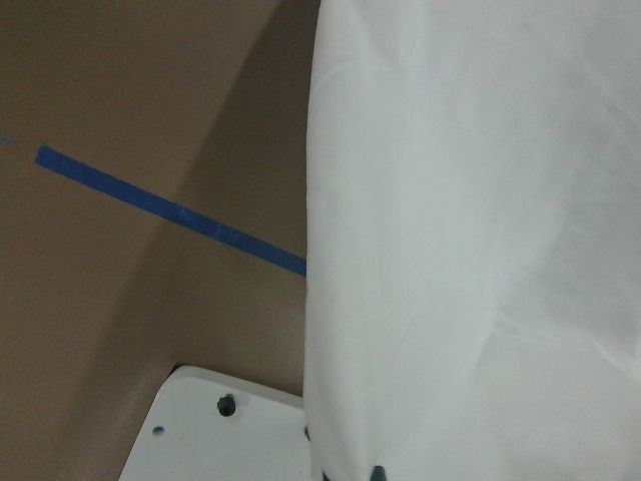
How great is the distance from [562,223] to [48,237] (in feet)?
0.97

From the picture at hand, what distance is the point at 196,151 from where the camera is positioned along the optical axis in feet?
0.84

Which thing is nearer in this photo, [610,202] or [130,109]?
[130,109]

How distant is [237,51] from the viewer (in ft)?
0.81

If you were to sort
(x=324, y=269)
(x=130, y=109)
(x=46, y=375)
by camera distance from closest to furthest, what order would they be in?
(x=324, y=269), (x=130, y=109), (x=46, y=375)

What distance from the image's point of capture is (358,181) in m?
0.22

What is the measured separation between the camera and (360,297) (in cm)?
20.0

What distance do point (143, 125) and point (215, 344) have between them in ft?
0.43

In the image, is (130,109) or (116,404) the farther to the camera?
(116,404)

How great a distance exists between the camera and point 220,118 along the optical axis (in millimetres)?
253

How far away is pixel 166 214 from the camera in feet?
0.85

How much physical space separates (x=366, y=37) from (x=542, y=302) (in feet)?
0.62

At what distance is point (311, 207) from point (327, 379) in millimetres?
86

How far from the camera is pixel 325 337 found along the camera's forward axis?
167 mm

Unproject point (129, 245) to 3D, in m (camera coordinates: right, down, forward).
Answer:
(-0.106, 0.001, 0.257)

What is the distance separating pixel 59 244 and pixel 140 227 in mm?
43

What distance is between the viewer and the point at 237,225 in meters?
0.27

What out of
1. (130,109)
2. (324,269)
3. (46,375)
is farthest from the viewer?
(46,375)

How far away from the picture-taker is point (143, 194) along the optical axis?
25.5 cm

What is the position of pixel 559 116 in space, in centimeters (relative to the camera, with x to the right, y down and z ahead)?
(13.9, -7.4, 27.1)

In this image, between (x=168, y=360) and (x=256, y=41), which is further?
(x=168, y=360)

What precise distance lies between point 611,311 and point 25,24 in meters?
0.36

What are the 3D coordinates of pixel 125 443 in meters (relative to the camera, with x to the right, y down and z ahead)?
(-0.118, 0.121, 0.282)
